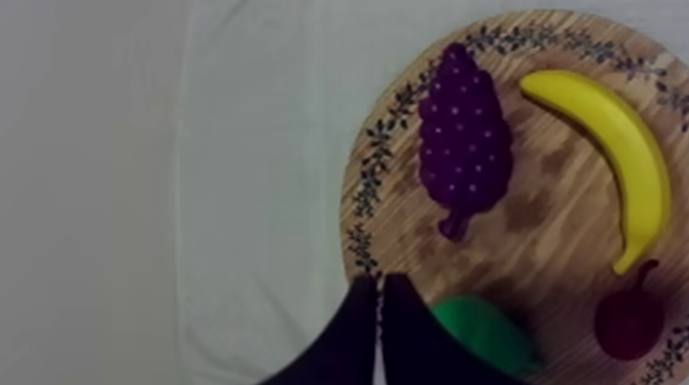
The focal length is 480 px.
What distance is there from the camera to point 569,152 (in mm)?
319

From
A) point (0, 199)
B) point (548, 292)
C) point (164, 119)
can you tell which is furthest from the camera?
point (164, 119)

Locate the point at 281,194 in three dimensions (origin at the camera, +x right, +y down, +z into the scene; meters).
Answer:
(-0.061, 0.002, 0.456)

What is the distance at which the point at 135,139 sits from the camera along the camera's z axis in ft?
1.63

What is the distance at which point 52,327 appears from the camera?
0.41 m

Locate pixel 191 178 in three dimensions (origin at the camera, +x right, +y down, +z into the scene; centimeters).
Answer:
(-17.5, -1.6, 52.4)

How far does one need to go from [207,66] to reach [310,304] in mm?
288

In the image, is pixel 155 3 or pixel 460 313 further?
pixel 155 3

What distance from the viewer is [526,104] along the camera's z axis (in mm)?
335

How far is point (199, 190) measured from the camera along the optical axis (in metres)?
0.52

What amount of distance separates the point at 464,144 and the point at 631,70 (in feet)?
0.45

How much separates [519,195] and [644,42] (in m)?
0.15

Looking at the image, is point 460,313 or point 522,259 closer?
point 460,313

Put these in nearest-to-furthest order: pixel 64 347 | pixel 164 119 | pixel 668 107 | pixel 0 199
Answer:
pixel 668 107 < pixel 0 199 < pixel 64 347 < pixel 164 119

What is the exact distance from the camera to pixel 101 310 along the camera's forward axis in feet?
1.52

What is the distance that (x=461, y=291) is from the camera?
361 mm

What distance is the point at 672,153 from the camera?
27.3cm

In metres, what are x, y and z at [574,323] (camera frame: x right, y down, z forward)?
(0.170, 0.098, 0.314)

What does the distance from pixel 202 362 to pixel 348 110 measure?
33.8 centimetres

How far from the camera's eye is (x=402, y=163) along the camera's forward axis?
1.254 feet

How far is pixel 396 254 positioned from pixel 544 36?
21.0 centimetres

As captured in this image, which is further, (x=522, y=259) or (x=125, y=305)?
(x=125, y=305)

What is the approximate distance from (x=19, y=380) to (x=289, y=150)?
1.238ft
